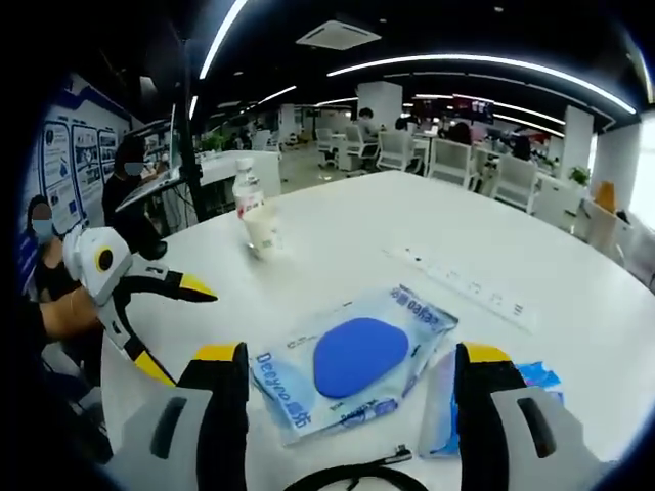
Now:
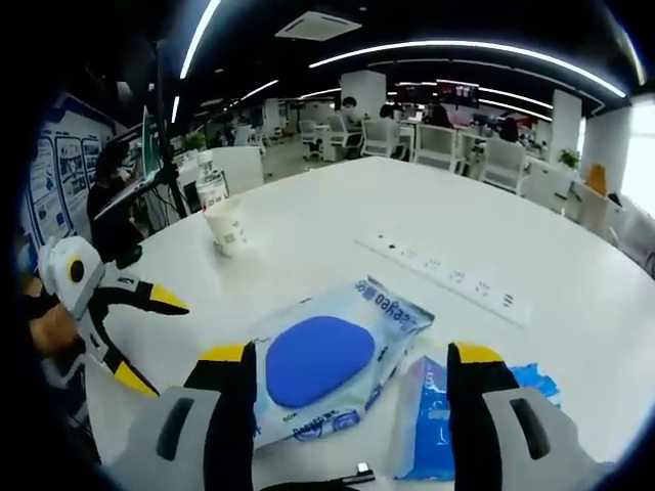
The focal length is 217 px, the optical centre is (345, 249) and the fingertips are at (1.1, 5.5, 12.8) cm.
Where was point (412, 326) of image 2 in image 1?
[440, 327]
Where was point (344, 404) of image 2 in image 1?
[383, 394]
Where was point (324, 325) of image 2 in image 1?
[365, 326]
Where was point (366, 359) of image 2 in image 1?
[402, 355]
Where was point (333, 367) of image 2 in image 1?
[372, 362]
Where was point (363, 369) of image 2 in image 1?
[399, 364]
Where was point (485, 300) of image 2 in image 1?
[498, 308]
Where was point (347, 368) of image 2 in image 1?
[385, 363]
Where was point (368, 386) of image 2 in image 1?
[404, 377]
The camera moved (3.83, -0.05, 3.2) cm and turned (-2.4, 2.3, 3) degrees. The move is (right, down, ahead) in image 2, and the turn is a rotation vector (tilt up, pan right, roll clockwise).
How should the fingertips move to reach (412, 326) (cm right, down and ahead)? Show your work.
In image 1: (440, 327)
Lens distortion: too large to triangulate
Depth ~ 19.6 cm
Right of the camera ~ 6.6 cm
Down from the camera ~ 7.6 cm
Offset = (right, down, depth) - fingertips = (6.6, 7.6, 19.6) - (1.1, 5.5, 12.8) = (5.5, 2.1, 6.8) cm
Between the fingers? no
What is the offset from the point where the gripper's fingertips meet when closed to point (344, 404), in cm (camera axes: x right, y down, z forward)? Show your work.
In image 1: (383, 394)
Lens distortion: too large to triangulate
Depth ~ 14.8 cm
Right of the camera ~ -0.1 cm
Down from the camera ~ 13.1 cm
Offset = (right, down, depth) - fingertips = (-0.1, 13.1, 14.8) - (1.1, 5.5, 12.8) = (-1.2, 7.6, 2.0) cm
Between the fingers? no
